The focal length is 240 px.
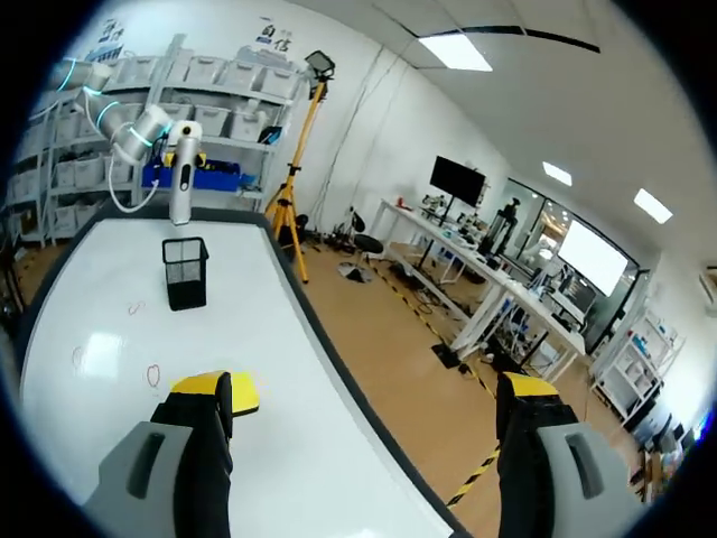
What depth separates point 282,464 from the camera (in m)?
0.189

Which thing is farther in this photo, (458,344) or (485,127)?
(485,127)

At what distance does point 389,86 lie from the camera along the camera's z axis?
2.226 metres

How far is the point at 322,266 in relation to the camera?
2281mm

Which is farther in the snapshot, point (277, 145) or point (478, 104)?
point (478, 104)

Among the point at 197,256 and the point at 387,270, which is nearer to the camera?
the point at 197,256

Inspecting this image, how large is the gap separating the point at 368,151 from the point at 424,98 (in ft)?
4.086

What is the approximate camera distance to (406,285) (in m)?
2.607

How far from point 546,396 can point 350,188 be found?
9.586ft

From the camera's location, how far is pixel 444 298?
2257 millimetres

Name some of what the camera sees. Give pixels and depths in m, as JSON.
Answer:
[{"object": "holder", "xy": [185, 272], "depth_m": 0.283}, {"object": "eraser", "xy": [244, 397], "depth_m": 0.225}]

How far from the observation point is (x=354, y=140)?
2431mm

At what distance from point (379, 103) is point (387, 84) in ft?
0.990

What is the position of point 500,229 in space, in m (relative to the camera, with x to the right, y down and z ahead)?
(2.326, -0.776, 3.526)

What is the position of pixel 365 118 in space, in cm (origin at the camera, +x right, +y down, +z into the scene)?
(1.4, -183.1, 233.7)

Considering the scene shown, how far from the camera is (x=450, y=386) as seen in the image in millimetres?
1456

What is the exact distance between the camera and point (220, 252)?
0.490 m

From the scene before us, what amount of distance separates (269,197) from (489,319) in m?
2.331
